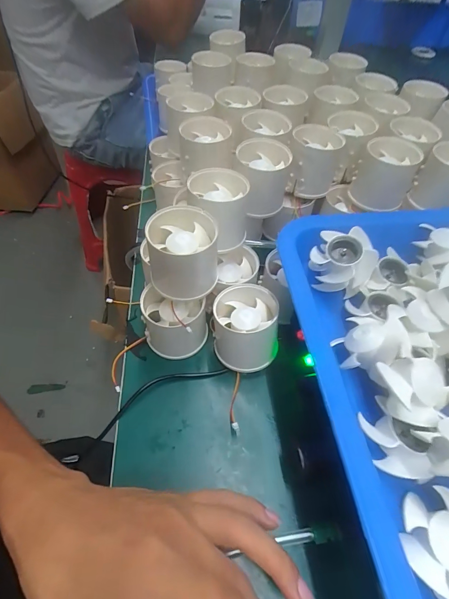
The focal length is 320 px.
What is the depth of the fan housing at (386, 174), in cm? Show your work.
Endpoints: (399, 137), (365, 211)
Actual size ≈ 8.3 cm
Size in the image = √((399 − 365)² + (211 − 137)²) = 81 px
Distance = focal length × actual size / size in the image = 320 × 8.3 / 81 = 32.8 cm
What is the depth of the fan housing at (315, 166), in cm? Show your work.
Endpoints: (314, 124), (314, 199)
Actual size ≈ 7.7 cm
Size in the image = 199 − 124 = 75 px
Distance = focal length × actual size / size in the image = 320 × 7.7 / 75 = 32.9 cm
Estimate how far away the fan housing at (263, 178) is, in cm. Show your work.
Endpoints: (262, 137), (262, 218)
Actual size ≈ 7.7 cm
Size in the image = 218 − 137 = 81 px
Distance = focal length × actual size / size in the image = 320 × 7.7 / 81 = 30.4 cm
